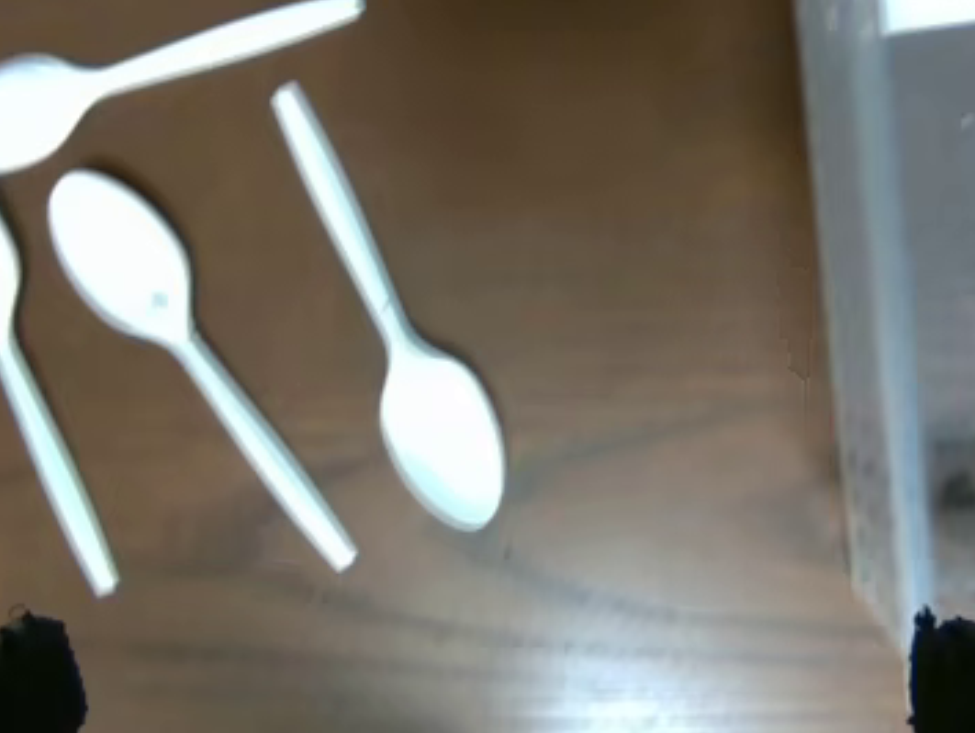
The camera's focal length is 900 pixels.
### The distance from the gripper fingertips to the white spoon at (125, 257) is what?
26.5 cm

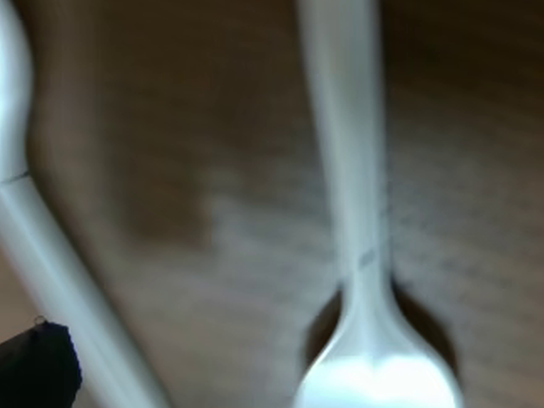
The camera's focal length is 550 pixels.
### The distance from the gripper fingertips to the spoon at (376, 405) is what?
3.6 cm

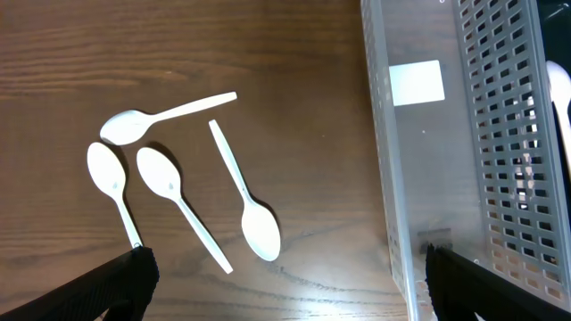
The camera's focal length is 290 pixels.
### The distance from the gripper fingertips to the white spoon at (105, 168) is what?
31.3 cm

